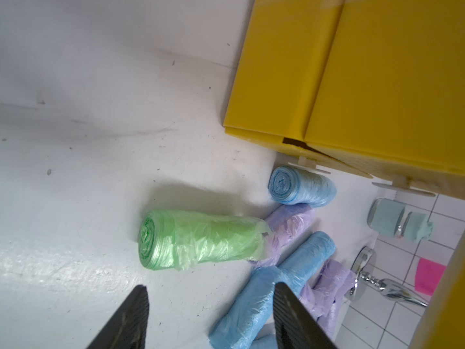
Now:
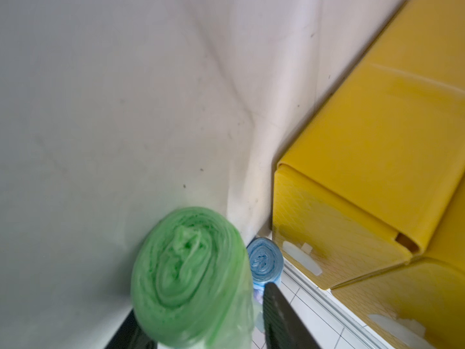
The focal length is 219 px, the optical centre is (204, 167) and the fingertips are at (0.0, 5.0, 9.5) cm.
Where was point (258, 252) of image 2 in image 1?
[277, 179]
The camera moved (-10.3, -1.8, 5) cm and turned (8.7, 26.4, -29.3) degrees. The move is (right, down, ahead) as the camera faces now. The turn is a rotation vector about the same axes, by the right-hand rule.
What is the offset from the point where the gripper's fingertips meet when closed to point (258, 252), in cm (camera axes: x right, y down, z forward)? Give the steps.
Same point in image 1: (277, 179)
Lens distortion: small
Without the rotation = (277, 179) rotated by (-8.7, -26.4, 29.3) degrees = (154, 220)
Parallax in x = 154 - 258 = -104 px
Pixels from centre = 154 - 204 = -50 px
Depth = (focal length * move right - pixels from centre * move ahead) / parallax = (219 * (-10.3) - (-50) * 5) / (-104) = (-2255.7 - (-250)) / (-104) = -2005.7 / (-104) = 19.3 cm
Right of the camera ≈ 4.7 cm
Down from the camera ≈ 7.0 cm
Offset = (right, down, depth) - fingertips = (4.7, 7.0, 19.3) - (0.0, 5.0, 9.5) = (4.7, 2.0, 9.8) cm
Between the fingers? no
